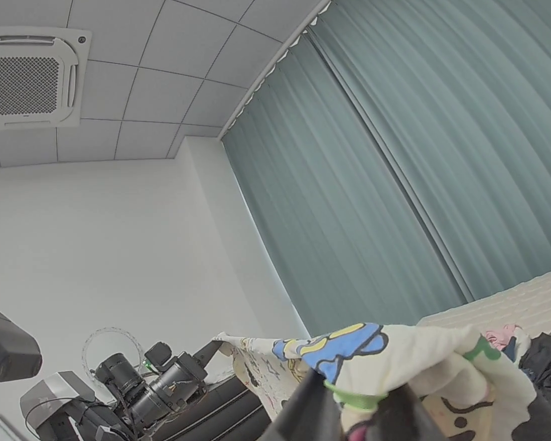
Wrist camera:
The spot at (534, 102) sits 0.87 m from the camera.
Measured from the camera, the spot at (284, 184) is 2.43 m away.
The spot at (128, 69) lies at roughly 1.82 m from the camera.
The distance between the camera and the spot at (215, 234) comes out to 2.59 m.
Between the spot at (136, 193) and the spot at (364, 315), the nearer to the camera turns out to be the spot at (364, 315).
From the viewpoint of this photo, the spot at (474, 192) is 1.23 m away.
